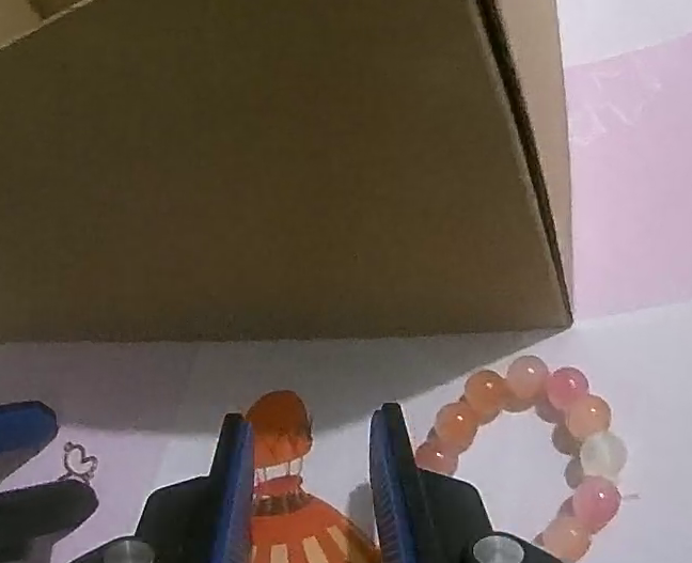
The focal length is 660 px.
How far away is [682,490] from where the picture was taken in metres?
0.115

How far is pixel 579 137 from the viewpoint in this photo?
0.589 feet

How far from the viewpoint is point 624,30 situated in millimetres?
196

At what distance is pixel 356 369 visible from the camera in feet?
0.547

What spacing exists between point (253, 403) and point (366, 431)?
3.4 centimetres

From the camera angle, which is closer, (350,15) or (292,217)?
(350,15)

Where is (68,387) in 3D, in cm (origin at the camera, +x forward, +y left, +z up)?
(20.8, 9.5, -3.7)

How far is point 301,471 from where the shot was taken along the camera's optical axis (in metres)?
0.155

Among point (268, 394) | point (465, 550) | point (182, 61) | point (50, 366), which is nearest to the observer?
point (465, 550)

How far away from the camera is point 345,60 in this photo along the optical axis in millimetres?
95

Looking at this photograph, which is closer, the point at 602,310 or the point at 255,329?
the point at 602,310

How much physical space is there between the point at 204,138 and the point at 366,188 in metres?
0.031

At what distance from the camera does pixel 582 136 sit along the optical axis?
18.0 cm

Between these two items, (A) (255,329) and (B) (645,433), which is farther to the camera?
(A) (255,329)

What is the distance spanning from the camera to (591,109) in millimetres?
184

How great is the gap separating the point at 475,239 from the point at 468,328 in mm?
36

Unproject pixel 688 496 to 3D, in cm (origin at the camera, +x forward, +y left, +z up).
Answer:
(11.4, -6.9, -4.3)

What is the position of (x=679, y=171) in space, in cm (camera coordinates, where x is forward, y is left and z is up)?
(15.7, -8.9, 2.9)

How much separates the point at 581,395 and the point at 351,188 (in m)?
0.067

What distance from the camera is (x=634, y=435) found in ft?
0.415

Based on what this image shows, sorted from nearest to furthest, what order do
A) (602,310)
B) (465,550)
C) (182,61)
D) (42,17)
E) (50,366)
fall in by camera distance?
(465,550), (182,61), (602,310), (50,366), (42,17)

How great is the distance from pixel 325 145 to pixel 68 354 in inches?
5.89

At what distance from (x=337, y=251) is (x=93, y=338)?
11.4 cm
